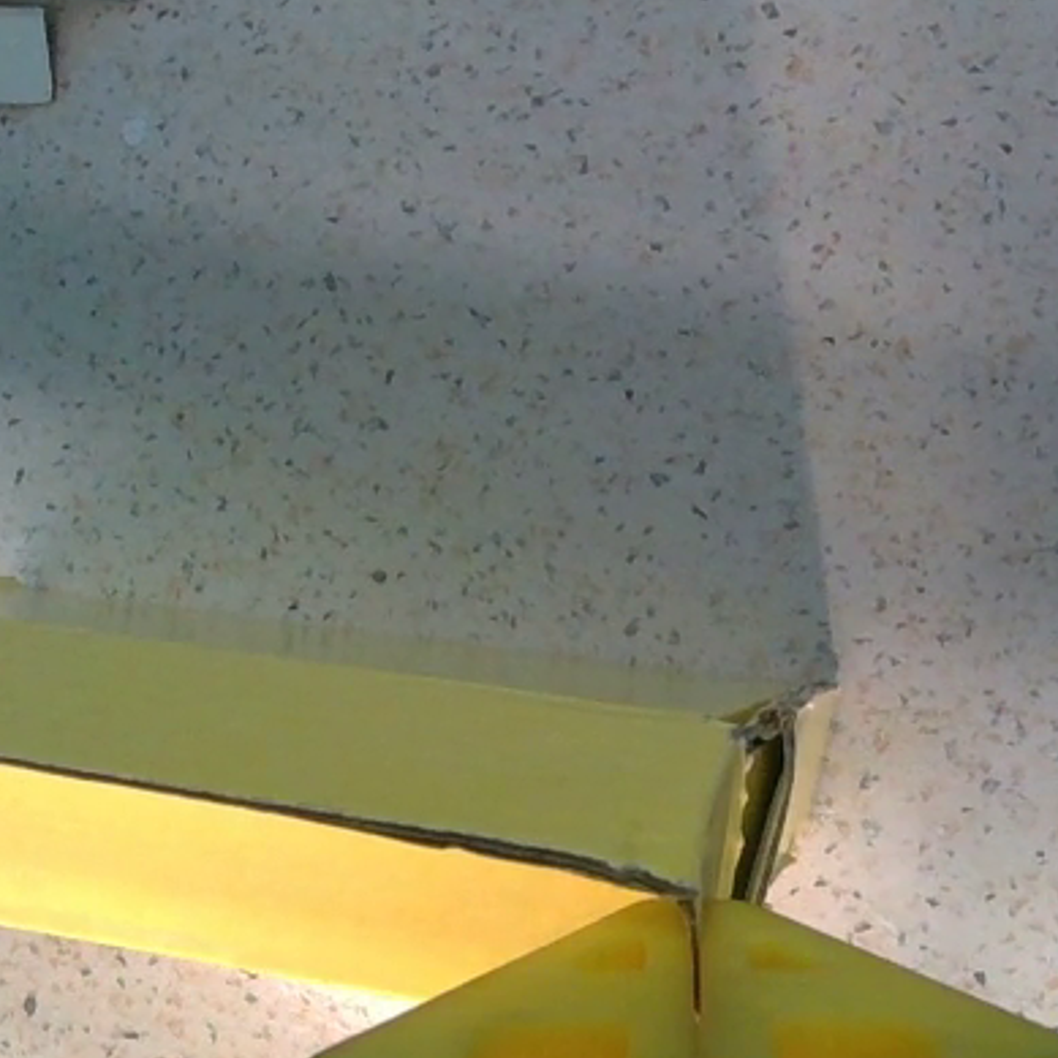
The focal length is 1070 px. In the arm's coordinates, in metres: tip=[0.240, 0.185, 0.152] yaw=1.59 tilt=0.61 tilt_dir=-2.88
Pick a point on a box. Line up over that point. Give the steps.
Box: at (363, 811)
Where the gripper would land: (805, 807)
Error right in the image ≈ -0.028 m
Error up in the image ≈ 0.014 m
Image right, in the arm's axes = (cos(yaw), sin(yaw)) = (cos(1.59), sin(1.59)) = (-0.019, 1.000)
Image up, in the arm's axes = (-sin(yaw), cos(yaw)) = (-1.000, -0.019)
Move = error right × image right + error up × image up = -0.028 × (-0.019, 1.000) + 0.014 × (-1.000, -0.019) = (-0.013, -0.028) m
Target = tip + move = (0.240, 0.185) + (-0.013, -0.028) = (0.227, 0.157) m
Length of the move = √((-0.013)² + (-0.028)²) = 0.031 m
Already lined up (within 0.02 m)? 0.031 ≥ 0.02, so no
